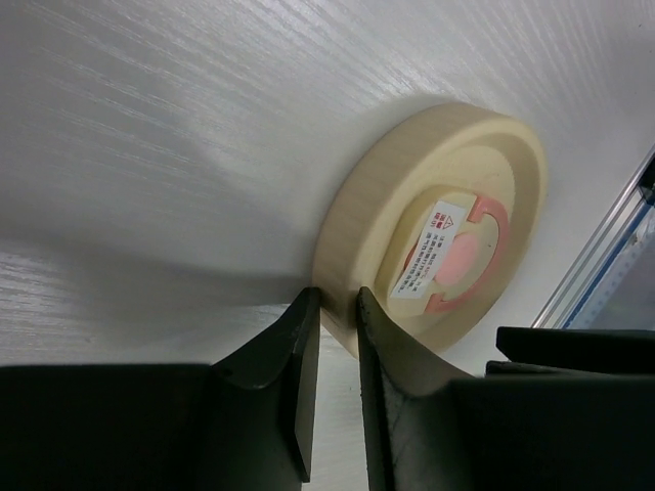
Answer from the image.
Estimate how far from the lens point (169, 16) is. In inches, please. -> Somewhere near 3.2 inches.
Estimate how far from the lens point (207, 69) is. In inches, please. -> Somewhere near 3.5 inches.
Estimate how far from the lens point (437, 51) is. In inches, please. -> Somewhere near 4.9 inches.
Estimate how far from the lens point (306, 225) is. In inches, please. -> Somewhere near 5.1 inches.
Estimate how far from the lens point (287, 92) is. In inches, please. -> Somewhere near 4.1 inches.
